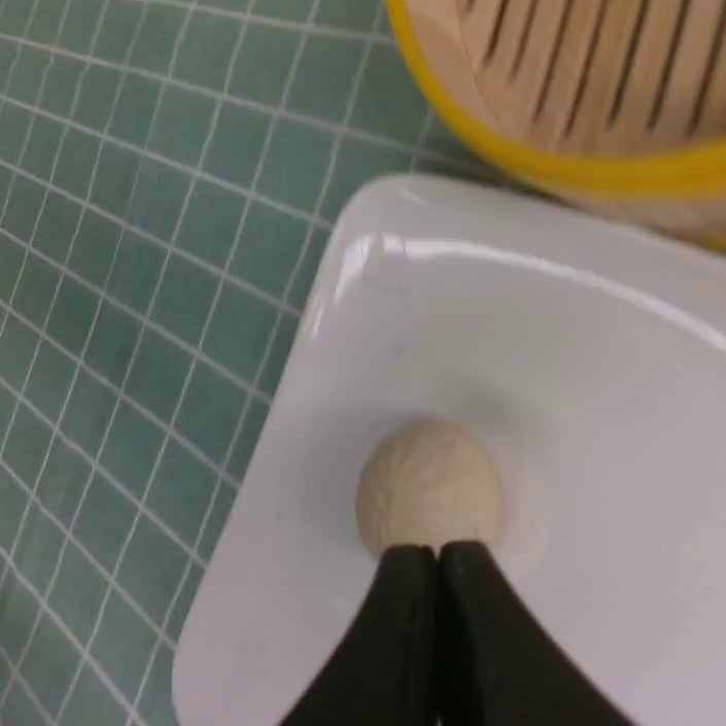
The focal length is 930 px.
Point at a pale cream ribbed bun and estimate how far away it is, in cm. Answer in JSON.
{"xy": [431, 482], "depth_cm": 30.9}
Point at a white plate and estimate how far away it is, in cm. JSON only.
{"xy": [715, 428], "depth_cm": 28.5}
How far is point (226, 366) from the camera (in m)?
0.468
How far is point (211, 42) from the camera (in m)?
0.525
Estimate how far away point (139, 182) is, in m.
0.555
